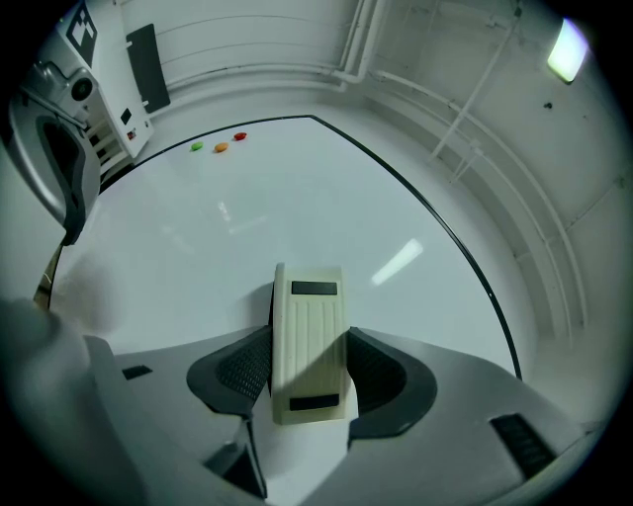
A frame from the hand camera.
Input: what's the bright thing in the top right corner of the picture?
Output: it's a glowing white light.
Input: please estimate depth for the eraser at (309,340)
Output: about 81mm
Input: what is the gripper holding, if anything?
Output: it's holding a cream-colored ridged block with a dark strip near each end.
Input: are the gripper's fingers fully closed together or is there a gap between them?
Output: there's a gap between them, so the gripper isn't fully closed.
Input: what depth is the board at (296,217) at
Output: about 169mm
